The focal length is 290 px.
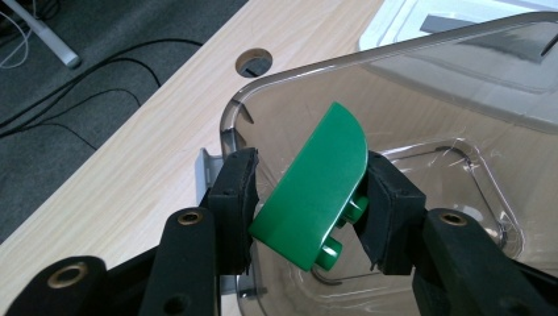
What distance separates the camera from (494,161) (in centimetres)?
27.3

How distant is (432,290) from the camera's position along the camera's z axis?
0.07 m

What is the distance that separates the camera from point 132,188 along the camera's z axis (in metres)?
0.32

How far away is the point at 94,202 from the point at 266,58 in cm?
27.1

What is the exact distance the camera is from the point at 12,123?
1285mm

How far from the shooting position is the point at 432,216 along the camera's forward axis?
2.74 inches

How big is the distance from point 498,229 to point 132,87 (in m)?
1.38

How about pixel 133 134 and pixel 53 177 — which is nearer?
pixel 133 134

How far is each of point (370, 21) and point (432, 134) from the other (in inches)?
6.97

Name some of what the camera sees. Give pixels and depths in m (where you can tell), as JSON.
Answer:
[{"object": "green brick", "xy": [316, 179], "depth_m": 0.089}, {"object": "clear plastic bin", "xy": [427, 99]}]

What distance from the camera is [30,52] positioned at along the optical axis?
4.841 feet

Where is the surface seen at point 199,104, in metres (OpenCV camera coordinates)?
(-0.100, -0.067, 0.359)

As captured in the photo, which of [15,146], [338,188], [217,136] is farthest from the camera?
[15,146]

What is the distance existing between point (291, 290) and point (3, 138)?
1598mm

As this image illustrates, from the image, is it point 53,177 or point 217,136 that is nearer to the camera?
point 217,136

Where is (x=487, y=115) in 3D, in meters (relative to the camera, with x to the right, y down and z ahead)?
(0.215, -0.044, 0.292)

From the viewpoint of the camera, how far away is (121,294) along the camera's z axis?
2.47 inches

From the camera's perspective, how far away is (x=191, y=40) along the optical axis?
1331mm
